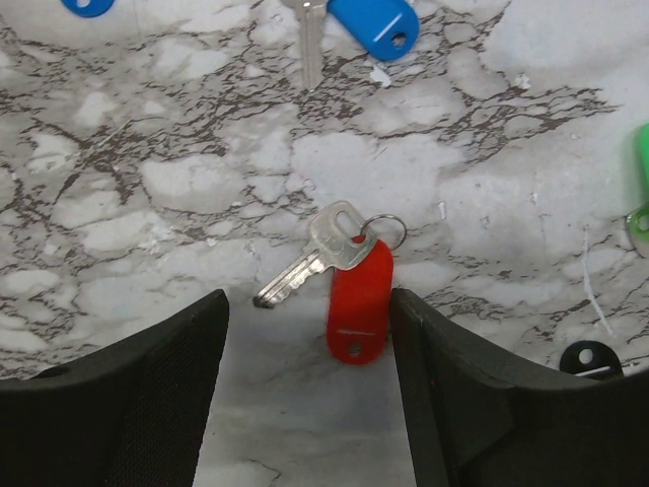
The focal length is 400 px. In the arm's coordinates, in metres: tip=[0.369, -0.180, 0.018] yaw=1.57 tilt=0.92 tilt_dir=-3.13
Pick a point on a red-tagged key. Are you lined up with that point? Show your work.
Red-tagged key: pixel (360, 298)
Going straight down, the gripper lands at: (309, 297)
Error right in the image ≈ 0.019 m
Error up in the image ≈ 0.000 m
Image right, in the arm's axes = (cos(yaw), sin(yaw)) = (cos(1.57), sin(1.57)) = (0.001, 1.000)
Image up, in the arm's axes = (-sin(yaw), cos(yaw)) = (-1.000, 0.001)
Move = error right × image right + error up × image up = 0.019 × (0.001, 1.000) + 0.000 × (-1.000, 0.001) = (0.000, 0.019) m
New position = tip + move = (0.369, -0.180) + (0.000, 0.019) = (0.369, -0.161) m
Distance to move = √(0.000² + 0.019²) = 0.019 m
Lined up (within 0.02 m)? 0.019 < 0.02, so yes
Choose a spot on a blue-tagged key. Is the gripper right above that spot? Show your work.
Blue-tagged key: pixel (374, 22)
Going straight down, the gripper lands at: (309, 297)
Error right in the image ≈ 0.025 m
Error up in the image ≈ 0.104 m
Image right, in the arm's axes = (cos(yaw), sin(yaw)) = (cos(1.57), sin(1.57)) = (0.001, 1.000)
Image up, in the arm's axes = (-sin(yaw), cos(yaw)) = (-1.000, 0.001)
Move = error right × image right + error up × image up = 0.025 × (0.001, 1.000) + 0.104 × (-1.000, 0.001) = (-0.104, 0.025) m
New position = tip + move = (0.369, -0.180) + (-0.104, 0.025) = (0.265, -0.155) m
Distance to move = √((-0.104)² + 0.025²) = 0.107 m
Lined up (within 0.02 m)? 0.107 ≥ 0.02, so no
